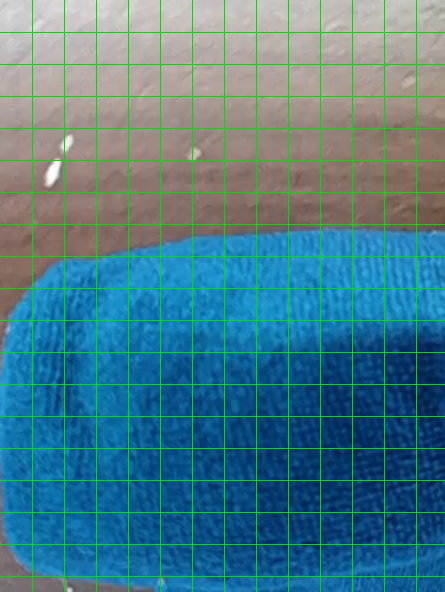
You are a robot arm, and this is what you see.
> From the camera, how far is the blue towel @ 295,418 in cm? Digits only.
7.4
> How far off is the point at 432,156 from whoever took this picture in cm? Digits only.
11.5
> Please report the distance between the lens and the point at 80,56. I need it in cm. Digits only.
12.0
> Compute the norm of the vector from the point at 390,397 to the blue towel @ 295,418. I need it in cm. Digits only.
1.3
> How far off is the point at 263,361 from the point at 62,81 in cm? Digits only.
8.3
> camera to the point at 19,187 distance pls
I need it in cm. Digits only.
12.7
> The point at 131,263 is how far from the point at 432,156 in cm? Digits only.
6.6
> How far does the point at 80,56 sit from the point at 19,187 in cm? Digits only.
3.3
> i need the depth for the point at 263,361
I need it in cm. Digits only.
7.6
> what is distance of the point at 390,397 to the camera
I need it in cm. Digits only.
7.2
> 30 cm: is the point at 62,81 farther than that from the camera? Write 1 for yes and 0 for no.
0
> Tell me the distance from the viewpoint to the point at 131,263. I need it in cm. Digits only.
9.7
